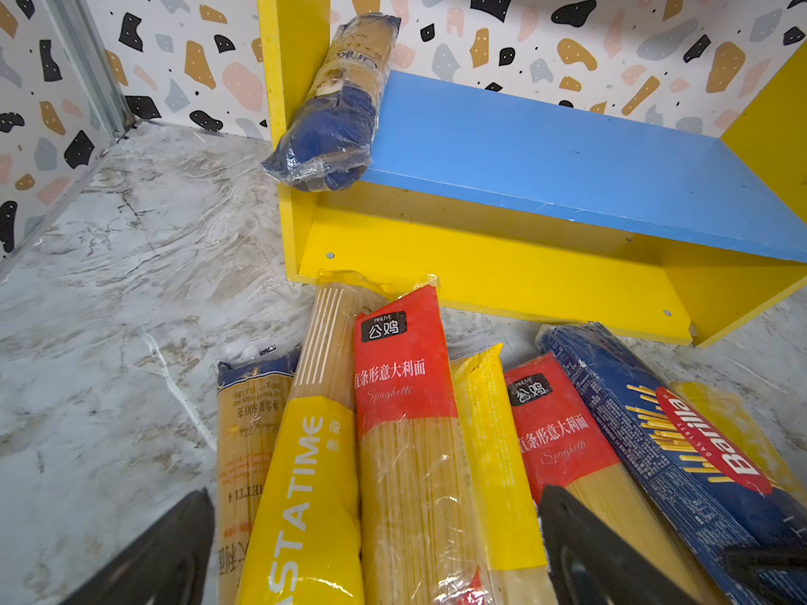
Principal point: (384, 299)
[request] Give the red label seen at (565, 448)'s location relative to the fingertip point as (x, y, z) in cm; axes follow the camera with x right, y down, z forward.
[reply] 15.4, 4.9, 18.6
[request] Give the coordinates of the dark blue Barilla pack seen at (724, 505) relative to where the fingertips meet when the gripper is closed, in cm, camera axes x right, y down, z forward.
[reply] 23.4, 6.6, 13.5
